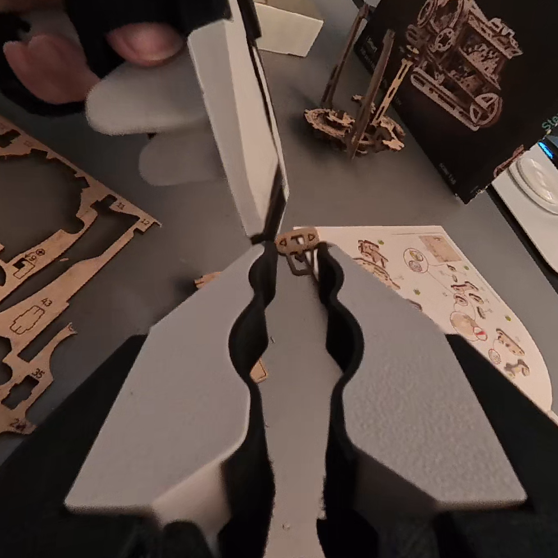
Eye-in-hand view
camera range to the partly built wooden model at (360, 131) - 29.4 cm
